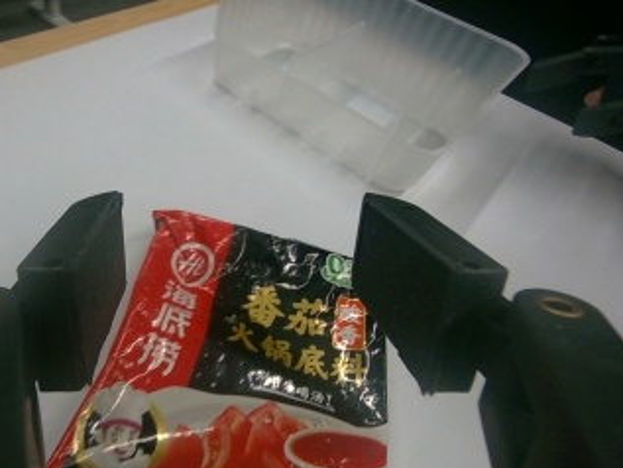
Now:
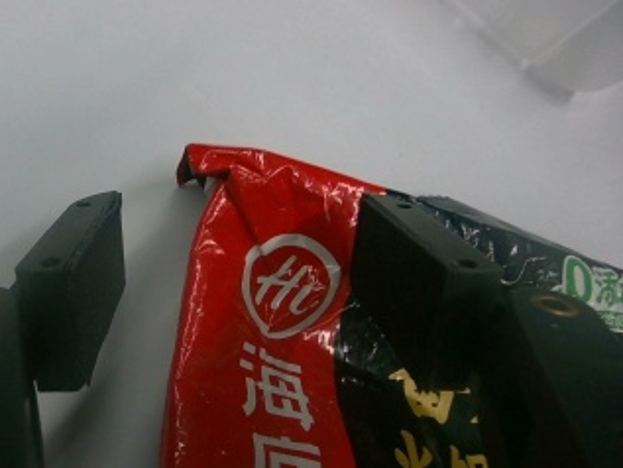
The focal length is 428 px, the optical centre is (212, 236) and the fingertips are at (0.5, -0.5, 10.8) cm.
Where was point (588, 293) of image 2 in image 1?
[342, 270]
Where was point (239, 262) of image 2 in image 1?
[170, 253]
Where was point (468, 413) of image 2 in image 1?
[283, 324]
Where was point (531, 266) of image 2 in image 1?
[310, 257]
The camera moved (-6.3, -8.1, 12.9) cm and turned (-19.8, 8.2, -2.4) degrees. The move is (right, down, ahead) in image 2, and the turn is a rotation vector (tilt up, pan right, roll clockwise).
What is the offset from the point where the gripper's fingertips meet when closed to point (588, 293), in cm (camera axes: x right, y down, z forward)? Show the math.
In image 1: (342, 270)
Lens distortion: small
Corrected for the turn = (342, 270) rotated by (19.8, -8.2, 2.4) degrees = (281, 125)
Shift in x = 281 - 588 = -307 px
Pixels from centre = 281 - 212 = 69 px
Depth = (focal length * move right - pixels from centre * move ahead) / shift = (428 * (-6.3) - 69 * 12.9) / (-307) = (-2696.4 - 890.1) / (-307) = -3586.5 / (-307) = 11.7 cm
Right of the camera = (x - centre x) * depth / focal length = (588 - 212) * 11.7 / 428 = 10.3 cm
Down from the camera = (y - centre y) * depth / focal length = (293 - 236) * 11.7 / 428 = 1.6 cm
From the fingertips = (right, down, depth) - fingertips = (10.3, 1.6, 11.7) - (0.5, -0.5, 10.8) = (9.8, 2.1, 0.9) cm
Between the fingers? no
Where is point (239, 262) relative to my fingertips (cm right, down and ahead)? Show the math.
In image 1: (170, 253)
Lens distortion: small
Corrected for the turn = (170, 253) rotated by (19.8, -8.2, 2.4) degrees = (105, 96)
Shift in y = 96 - 262 = -166 px
Pixels from centre = 96 - 236 = -140 px
Depth = (focal length * move down - pixels from centre * move ahead) / shift = (428 * (-8.1) - (-140) * 12.9) / (-166) = (-3466.8 - (-1806)) / (-166) = -1660.8 / (-166) = 10.0 cm
Right of the camera = (x - centre x) * depth / focal length = (239 - 212) * 10.0 / 428 = 0.6 cm
Down from the camera = (y - centre y) * depth / focal length = (262 - 236) * 10.0 / 428 = 0.6 cm
From the fingertips = (right, down, depth) - fingertips = (0.6, 0.6, 10.0) - (0.5, -0.5, 10.8) = (0.1, 1.1, -0.8) cm
Between the fingers? yes
